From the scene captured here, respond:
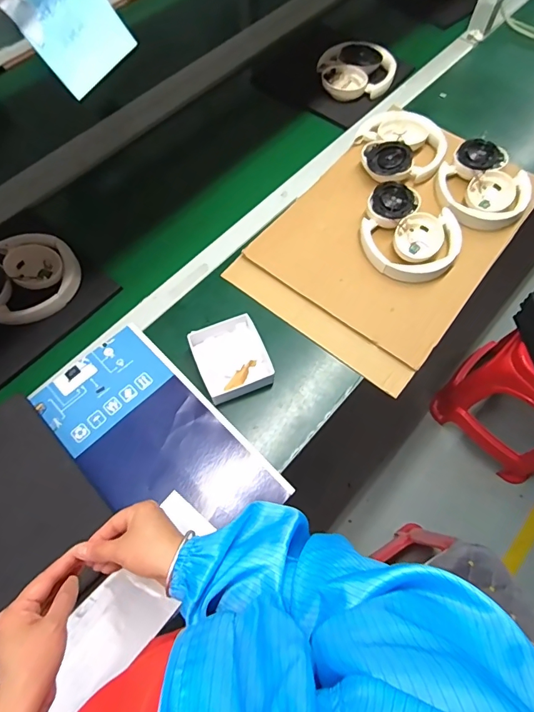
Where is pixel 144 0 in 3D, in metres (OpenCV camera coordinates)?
(-0.318, -0.924, 1.111)

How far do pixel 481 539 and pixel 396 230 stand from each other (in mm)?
996

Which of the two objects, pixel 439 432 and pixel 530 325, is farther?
pixel 439 432

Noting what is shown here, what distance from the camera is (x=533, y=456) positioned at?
1130mm

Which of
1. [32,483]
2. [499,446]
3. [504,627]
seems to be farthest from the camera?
[499,446]

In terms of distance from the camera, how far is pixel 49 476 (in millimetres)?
563

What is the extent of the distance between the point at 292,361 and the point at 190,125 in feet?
3.70

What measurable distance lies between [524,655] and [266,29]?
1241 mm

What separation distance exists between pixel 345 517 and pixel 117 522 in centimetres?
94.2

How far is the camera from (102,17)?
37.2 centimetres

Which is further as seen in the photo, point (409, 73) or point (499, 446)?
point (499, 446)

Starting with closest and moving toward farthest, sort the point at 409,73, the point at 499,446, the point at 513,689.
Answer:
the point at 513,689
the point at 409,73
the point at 499,446

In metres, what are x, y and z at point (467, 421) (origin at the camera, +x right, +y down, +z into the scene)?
(0.577, 0.187, 1.228)

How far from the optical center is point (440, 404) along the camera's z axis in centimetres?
133.4

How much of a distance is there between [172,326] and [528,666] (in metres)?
0.56

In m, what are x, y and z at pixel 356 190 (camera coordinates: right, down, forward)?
(0.159, -0.293, 0.757)

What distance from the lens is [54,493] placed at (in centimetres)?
55.6

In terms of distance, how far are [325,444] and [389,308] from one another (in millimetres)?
855

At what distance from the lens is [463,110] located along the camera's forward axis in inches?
40.44

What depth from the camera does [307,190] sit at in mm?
776

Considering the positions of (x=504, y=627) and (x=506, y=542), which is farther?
(x=506, y=542)

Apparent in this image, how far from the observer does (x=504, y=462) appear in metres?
1.21

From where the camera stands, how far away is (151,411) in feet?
2.00
